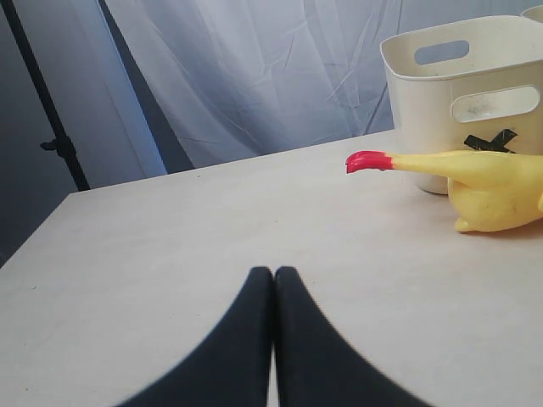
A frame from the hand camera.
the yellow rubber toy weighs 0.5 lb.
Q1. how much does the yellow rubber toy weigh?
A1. 0.5 lb

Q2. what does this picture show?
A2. a gripper's view of a white table with a yellow and red rubber toy and a cream bin on its right side.

Q3. Say the depth of the point at <137, 295>. Measure in cm. Number only.
A3. 45.6

Q4. Compute the depth of the dark stand pole located at <63, 146> in camera coordinates. Measure in cm. Number only.
A4. 81.1

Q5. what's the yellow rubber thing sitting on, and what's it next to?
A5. it's on the white table, right next to the cream-colored bin.

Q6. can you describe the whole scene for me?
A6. a mostly empty white table takes up most of the view, with a yellow rubber chicken-like toy with a red tip and a cream bin with handle holes over on the right. behind the table there's a wrinkled pale sheet hanging up and a dark pole on the left. the dark tips of a gripper poke in at the bottom.

